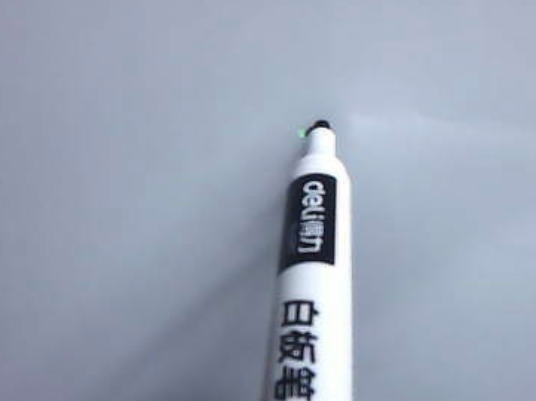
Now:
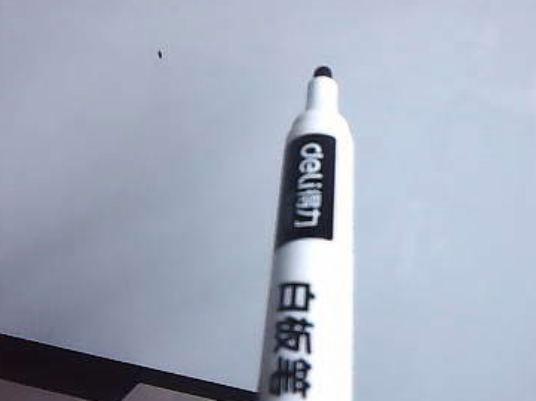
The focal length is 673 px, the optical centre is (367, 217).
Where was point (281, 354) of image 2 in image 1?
on the gripper
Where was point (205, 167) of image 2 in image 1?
out of view
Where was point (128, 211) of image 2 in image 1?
out of view
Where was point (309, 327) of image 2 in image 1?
moved
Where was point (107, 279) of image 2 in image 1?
out of view
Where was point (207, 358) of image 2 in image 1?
out of view
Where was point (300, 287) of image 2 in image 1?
moved
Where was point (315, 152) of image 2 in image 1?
moved
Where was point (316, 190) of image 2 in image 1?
moved
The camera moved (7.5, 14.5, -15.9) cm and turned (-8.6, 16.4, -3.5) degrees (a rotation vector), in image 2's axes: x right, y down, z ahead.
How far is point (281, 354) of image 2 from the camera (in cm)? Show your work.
In image 1: it moves with the camera, so can't triangulate
Depth ≈ 9.8 cm
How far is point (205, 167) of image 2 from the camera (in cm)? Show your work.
In image 1: out of view, so can't triangulate
Depth ≈ 40.3 cm
